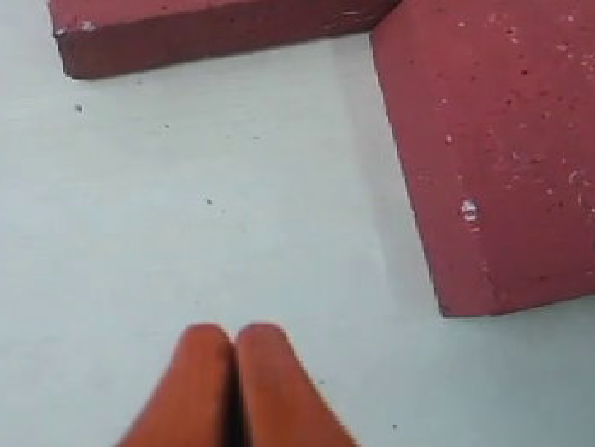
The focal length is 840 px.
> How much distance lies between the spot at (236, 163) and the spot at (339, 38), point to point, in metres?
About 0.070 metres
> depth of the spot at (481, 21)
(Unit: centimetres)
About 31.0 centimetres
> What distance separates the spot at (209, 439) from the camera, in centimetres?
About 8.7 centimetres
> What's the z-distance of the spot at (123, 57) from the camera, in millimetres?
About 306 millimetres
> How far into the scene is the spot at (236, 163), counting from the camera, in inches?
About 13.0 inches
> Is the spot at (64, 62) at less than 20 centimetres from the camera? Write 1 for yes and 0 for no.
0
